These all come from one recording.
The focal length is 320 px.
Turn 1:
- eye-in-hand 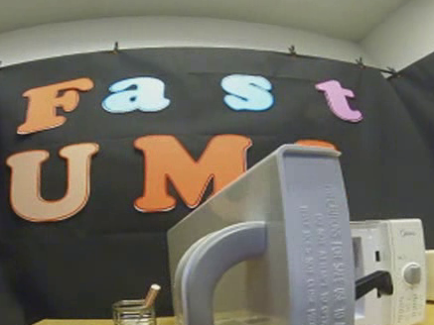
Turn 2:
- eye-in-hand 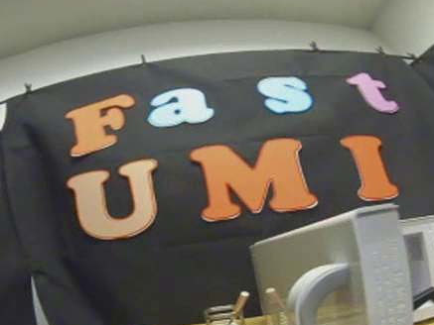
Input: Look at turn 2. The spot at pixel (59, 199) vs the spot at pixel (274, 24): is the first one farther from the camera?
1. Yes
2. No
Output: 2
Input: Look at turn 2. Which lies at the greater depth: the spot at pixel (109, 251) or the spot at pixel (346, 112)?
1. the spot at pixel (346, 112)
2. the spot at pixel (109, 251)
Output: 1
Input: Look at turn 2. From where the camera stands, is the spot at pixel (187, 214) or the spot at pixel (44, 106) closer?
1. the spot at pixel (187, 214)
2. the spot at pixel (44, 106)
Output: 1
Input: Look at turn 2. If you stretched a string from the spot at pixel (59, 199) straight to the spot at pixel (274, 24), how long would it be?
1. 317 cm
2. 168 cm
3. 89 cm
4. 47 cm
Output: 2
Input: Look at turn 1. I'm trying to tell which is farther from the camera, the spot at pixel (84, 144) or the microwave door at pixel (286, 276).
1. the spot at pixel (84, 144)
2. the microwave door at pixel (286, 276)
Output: 1
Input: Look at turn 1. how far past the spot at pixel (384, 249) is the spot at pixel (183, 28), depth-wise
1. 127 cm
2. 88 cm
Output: 1
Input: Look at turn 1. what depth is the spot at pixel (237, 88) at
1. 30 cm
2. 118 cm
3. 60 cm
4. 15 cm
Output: 2
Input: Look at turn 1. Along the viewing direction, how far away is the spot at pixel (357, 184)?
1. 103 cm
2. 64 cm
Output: 1
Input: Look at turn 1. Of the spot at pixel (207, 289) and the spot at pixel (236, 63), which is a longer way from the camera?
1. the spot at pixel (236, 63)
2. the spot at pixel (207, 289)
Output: 1
